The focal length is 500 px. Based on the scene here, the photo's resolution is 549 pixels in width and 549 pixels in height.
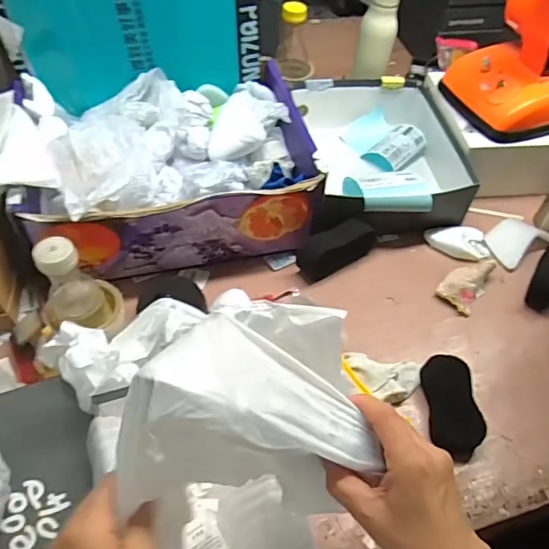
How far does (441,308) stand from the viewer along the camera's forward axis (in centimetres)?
73.8

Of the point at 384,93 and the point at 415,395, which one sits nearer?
the point at 415,395

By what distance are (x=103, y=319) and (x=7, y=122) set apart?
29.9 cm

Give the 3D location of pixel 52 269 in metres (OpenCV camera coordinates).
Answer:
(-0.235, -0.003, 0.544)

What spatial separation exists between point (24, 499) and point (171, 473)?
0.265 m

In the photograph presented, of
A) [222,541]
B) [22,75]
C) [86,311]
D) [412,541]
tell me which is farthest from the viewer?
[22,75]

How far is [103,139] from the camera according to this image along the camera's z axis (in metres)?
0.701

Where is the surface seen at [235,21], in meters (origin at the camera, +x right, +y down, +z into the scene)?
(-0.058, -0.377, 0.791)

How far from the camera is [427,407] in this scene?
0.632 metres

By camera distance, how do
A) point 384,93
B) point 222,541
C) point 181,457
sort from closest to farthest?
point 181,457 < point 222,541 < point 384,93

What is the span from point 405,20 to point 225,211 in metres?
0.809

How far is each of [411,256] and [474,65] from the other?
33.6cm

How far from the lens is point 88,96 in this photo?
0.828m

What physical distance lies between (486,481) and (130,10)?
783 millimetres

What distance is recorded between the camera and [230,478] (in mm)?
368

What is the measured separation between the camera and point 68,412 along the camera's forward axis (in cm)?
58.6

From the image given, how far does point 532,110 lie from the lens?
2.630ft

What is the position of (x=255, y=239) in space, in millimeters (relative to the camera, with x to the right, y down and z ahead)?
(-27, -51, 748)

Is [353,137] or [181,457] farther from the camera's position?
[353,137]

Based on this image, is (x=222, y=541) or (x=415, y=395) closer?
(x=222, y=541)

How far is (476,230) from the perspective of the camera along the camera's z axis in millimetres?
817

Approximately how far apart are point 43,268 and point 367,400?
374mm

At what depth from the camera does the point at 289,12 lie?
897 mm
